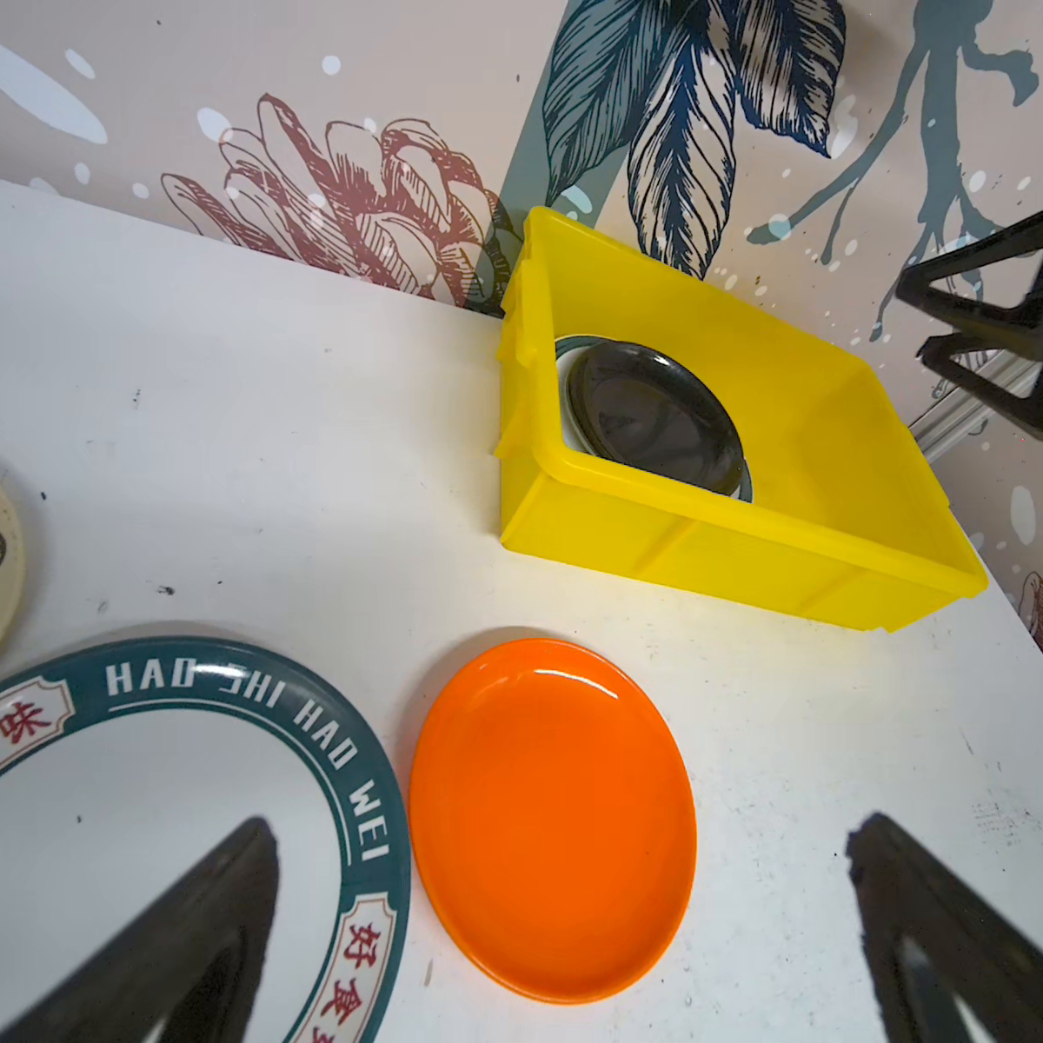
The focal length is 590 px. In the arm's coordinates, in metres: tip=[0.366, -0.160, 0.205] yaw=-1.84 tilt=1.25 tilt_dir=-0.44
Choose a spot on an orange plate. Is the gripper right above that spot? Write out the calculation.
Orange plate: at (554, 796)
Spot straight below the gripper: (337, 972)
Gap right in the picture ≈ 0.089 m
Gap up in the picture ≈ 0.071 m
Picture right, in the arm's axes = (cos(yaw), sin(yaw)) = (cos(-1.84), sin(-1.84)) = (-0.266, -0.964)
Picture up, in the arm's axes = (-sin(yaw), cos(yaw)) = (0.964, -0.266)
Move = gap right · picture right + gap up · picture up = 0.089 · (-0.266, -0.964) + 0.071 · (0.964, -0.266) = (0.045, -0.105) m
Goal = tip + move = (0.366, -0.160) + (0.045, -0.105) = (0.411, -0.265) m
Distance to move = √(0.045² + (-0.105)²) = 0.114 m
Lined up (within 0.02 m)? 0.114 ≥ 0.02, so no
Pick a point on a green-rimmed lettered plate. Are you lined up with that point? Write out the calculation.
Green-rimmed lettered plate: at (95, 858)
Spot straight below the gripper: (337, 972)
Gap right in the picture ≈ -0.090 m
Gap up in the picture ≈ 0.027 m
Picture right, in the arm's axes = (cos(yaw), sin(yaw)) = (cos(-1.84), sin(-1.84)) = (-0.266, -0.964)
Picture up, in the arm's axes = (-sin(yaw), cos(yaw)) = (0.964, -0.266)
Move = gap right · picture right + gap up · picture up = -0.090 · (-0.266, -0.964) + 0.027 · (0.964, -0.266) = (0.050, 0.080) m
Goal = tip + move = (0.366, -0.160) + (0.050, 0.080) = (0.416, -0.080) m
Distance to move = √(0.050² + 0.080²) = 0.094 m
Lined up (within 0.02 m)? 0.094 ≥ 0.02, so no
